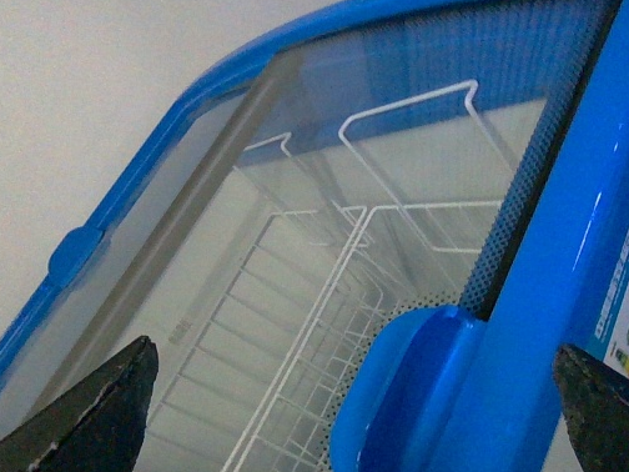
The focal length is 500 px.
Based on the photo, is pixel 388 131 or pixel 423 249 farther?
pixel 423 249

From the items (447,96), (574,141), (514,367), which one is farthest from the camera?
(447,96)

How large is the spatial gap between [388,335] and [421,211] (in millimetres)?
307

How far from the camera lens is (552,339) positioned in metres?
0.161

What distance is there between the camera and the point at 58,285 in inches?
22.13

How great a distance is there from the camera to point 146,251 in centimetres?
35.8

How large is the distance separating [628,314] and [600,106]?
85 mm

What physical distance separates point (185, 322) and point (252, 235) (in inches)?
5.79

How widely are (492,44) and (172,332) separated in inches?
19.31

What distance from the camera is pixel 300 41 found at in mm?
433

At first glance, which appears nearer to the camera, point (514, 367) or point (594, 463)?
point (594, 463)

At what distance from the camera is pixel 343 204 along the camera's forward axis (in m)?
0.563

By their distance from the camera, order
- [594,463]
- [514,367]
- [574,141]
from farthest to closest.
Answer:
1. [574,141]
2. [514,367]
3. [594,463]

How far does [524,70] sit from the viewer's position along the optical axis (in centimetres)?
29.8

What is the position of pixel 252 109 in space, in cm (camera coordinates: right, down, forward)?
(-5.1, -10.4, 41.5)

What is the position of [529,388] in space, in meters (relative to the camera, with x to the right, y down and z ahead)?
(0.067, 0.048, 0.154)

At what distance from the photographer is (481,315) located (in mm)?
187

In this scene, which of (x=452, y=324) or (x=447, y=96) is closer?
(x=452, y=324)

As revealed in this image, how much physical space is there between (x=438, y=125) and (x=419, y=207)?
0.376ft

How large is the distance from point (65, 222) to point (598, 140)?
60.1 centimetres

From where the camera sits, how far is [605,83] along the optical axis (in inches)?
8.40

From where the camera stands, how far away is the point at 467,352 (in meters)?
0.177

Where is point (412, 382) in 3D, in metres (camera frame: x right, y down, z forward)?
(0.034, 0.051, 0.172)
